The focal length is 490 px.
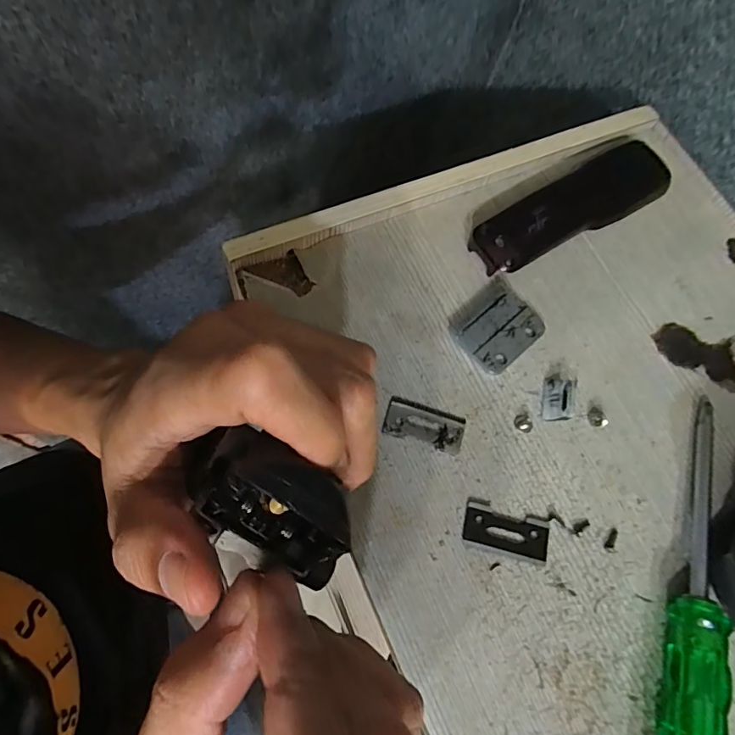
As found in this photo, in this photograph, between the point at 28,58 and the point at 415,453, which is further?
the point at 28,58

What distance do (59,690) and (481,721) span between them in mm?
296

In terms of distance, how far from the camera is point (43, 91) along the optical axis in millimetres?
361

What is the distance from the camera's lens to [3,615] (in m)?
0.31

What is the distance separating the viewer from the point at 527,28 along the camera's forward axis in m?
0.46

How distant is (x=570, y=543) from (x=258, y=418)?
7.48 inches

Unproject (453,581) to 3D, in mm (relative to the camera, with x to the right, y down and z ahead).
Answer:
(39, 101, 232)

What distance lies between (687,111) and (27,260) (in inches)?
23.34

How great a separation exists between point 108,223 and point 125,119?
12.2 centimetres

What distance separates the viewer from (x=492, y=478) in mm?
252

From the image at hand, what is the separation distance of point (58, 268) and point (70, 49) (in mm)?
244

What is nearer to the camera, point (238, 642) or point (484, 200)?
point (238, 642)

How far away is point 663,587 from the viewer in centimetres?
24.3

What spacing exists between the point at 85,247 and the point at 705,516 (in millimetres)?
575

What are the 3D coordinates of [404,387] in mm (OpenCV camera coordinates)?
(19, 12, 264)

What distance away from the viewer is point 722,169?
35.8cm

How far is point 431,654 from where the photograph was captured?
219 millimetres

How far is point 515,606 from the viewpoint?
0.23m

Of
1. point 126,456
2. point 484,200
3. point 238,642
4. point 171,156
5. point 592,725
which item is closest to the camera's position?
point 238,642

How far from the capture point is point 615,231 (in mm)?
314

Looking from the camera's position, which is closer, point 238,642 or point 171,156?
point 238,642

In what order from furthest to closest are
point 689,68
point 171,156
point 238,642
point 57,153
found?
point 171,156
point 57,153
point 689,68
point 238,642

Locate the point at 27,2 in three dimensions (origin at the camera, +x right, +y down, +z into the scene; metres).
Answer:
(-0.225, -0.240, 0.310)
